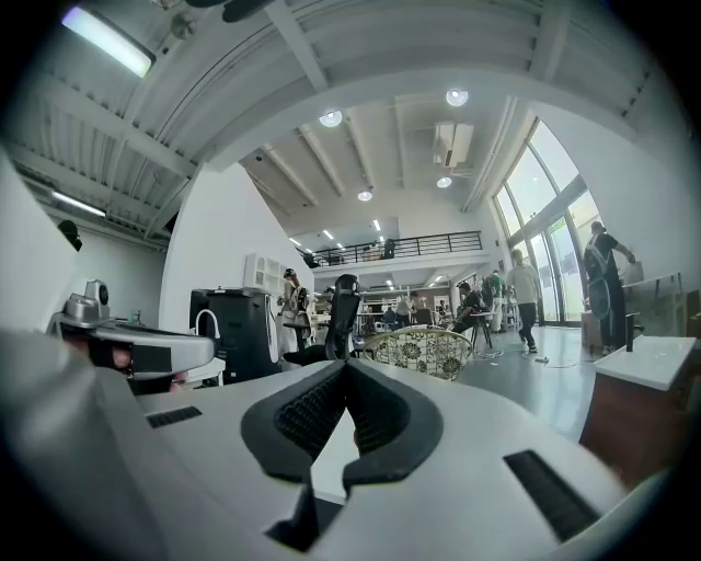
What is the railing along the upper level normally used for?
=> It is normally used to keep people from falling off the raised level.
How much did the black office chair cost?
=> I can't tell the black office chair's price from a photo.
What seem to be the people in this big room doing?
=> Some people are standing or walking around and others are sitting, apparently in a shared workspace, but their exact task isn't clear.
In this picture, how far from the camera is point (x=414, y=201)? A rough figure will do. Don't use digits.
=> Nineteen feet.
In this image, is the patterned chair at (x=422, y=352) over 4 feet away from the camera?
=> No.
